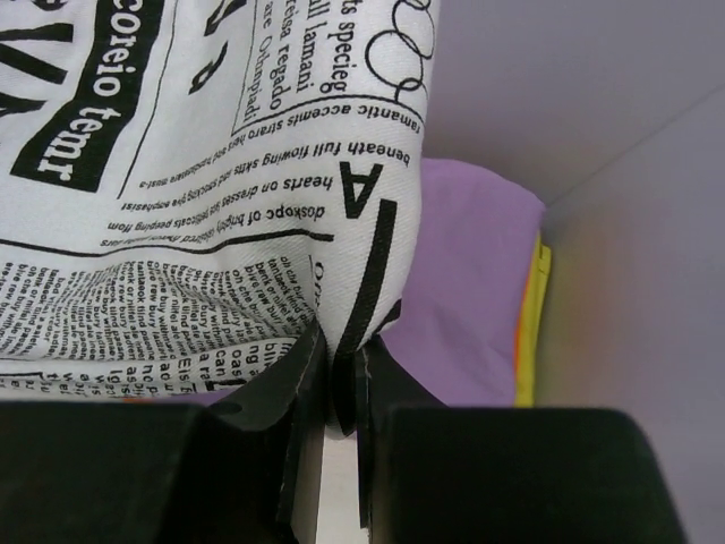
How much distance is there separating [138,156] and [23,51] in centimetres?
7.9

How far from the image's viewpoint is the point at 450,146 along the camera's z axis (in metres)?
0.45

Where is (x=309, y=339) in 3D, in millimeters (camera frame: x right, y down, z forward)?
(-14, 16, 118)

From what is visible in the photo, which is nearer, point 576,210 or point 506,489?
point 506,489

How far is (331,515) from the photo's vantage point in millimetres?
415

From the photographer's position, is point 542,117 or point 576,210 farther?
point 576,210

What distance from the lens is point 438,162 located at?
1.357 feet

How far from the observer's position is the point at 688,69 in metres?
0.32

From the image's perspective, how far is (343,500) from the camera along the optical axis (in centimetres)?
42.1

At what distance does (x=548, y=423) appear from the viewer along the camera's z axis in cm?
3.4

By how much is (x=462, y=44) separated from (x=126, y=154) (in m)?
0.26

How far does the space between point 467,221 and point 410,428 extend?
364 millimetres

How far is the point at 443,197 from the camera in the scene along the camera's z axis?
395 millimetres

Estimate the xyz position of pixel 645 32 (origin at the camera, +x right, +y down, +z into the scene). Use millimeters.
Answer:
(190, -166, 295)

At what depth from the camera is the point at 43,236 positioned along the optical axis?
0.17 meters

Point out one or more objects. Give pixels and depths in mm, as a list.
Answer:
- trousers (346, 363): 117 mm

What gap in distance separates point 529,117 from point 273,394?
386mm

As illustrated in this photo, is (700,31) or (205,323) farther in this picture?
(700,31)
